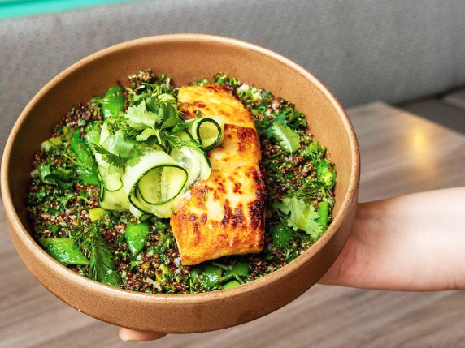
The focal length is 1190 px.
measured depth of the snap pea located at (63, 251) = 28.6 inches.
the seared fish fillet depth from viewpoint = 28.2 inches.
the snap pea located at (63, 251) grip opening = 0.6 inches.
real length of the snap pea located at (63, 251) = 1.3 inches.
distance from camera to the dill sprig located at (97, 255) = 28.2 inches.
